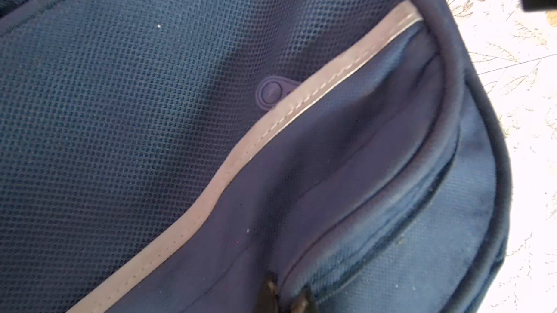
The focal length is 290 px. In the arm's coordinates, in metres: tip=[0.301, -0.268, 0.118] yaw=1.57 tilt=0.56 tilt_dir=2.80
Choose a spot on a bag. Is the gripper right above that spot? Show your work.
Bag: pixel (108, 96)
Spot straight below the gripper: (266, 249)
Error right in the image ~ -0.065 m
Error up in the image ~ 0.062 m
Image right, in the arm's axes = (cos(yaw), sin(yaw)) = (cos(1.57), sin(1.57)) = (0.001, 1.000)
Image up, in the arm's axes = (-sin(yaw), cos(yaw)) = (-1.000, 0.001)
Move = error right * image right + error up * image up = -0.065 * (0.001, 1.000) + 0.062 * (-1.000, 0.001) = (-0.062, -0.065) m
Goal = tip + move = (0.301, -0.268) + (-0.062, -0.065) = (0.239, -0.333) m
Distance to move = sqrt((-0.062)**2 + (-0.065)**2) = 0.090 m
Lined up (within 0.02 m)? 0.090 >= 0.02, so no
